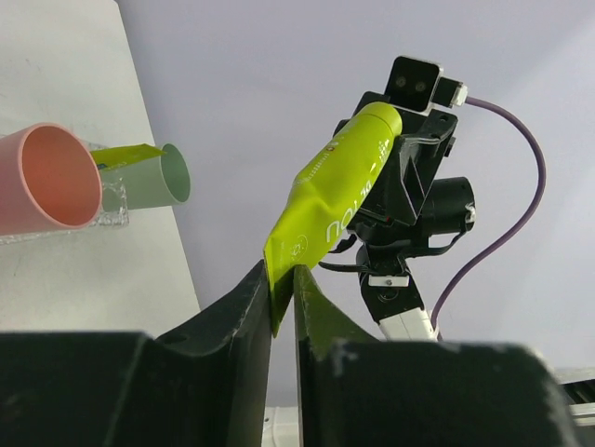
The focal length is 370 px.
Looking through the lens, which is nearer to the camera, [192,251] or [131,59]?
[131,59]

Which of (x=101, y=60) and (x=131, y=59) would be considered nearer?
(x=101, y=60)

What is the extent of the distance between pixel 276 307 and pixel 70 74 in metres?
0.56

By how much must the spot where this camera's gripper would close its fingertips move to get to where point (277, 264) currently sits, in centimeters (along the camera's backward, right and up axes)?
(1.8, -0.1, 0.4)

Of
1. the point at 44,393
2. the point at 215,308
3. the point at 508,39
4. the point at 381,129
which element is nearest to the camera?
the point at 44,393

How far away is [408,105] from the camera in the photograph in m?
0.33

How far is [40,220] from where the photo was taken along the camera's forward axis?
27.4cm

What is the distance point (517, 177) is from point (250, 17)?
607 millimetres

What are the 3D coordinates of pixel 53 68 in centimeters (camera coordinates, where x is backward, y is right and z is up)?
(-48.7, -32.6, 21.4)

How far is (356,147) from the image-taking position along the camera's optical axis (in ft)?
0.58

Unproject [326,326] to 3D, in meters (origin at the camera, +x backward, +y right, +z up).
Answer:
(-0.081, 0.007, -0.022)

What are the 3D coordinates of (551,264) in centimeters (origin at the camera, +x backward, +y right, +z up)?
(-74.4, 52.7, -7.6)

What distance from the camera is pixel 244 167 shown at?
759 mm

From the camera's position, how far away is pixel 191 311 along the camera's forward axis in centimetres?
76.2

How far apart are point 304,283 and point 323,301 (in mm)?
15

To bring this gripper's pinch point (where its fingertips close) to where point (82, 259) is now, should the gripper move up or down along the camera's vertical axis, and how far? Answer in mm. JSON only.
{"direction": "down", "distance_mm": 25}

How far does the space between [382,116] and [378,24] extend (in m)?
0.58

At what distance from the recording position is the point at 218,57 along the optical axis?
0.72 metres

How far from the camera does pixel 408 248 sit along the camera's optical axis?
37.6 cm

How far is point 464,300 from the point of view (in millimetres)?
775

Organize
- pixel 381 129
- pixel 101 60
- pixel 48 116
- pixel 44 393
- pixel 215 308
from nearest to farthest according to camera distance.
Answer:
pixel 44 393 < pixel 215 308 < pixel 381 129 < pixel 48 116 < pixel 101 60

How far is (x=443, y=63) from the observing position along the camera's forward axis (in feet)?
2.25

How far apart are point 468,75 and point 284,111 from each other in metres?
0.36

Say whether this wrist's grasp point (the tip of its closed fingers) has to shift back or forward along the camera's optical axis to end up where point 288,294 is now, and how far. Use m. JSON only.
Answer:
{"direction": "back", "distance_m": 0.046}

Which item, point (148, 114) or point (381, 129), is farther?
point (148, 114)

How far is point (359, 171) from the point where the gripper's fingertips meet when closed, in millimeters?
58

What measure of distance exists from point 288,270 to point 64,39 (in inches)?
22.80
